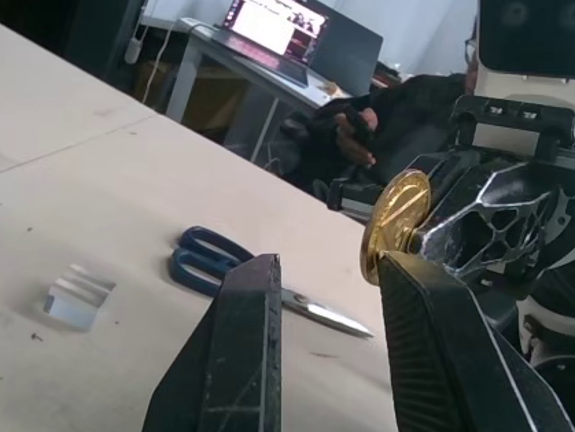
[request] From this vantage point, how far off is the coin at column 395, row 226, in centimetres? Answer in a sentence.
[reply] Looking through the camera, the coin at column 395, row 226 is about 11.8 cm away.
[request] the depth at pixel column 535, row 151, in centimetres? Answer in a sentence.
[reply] Relative to the camera, pixel column 535, row 151 sits at a depth of 17.1 cm.
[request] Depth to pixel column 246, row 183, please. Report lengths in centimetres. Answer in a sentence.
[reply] From where the picture was taken, pixel column 246, row 183 is about 58.0 cm away.
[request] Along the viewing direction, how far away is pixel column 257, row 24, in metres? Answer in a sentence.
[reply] In this image, the depth of pixel column 257, row 24 is roughly 1.753 m.
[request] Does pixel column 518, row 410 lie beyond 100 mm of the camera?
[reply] No.
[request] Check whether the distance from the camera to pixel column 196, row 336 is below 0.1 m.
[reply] Yes.
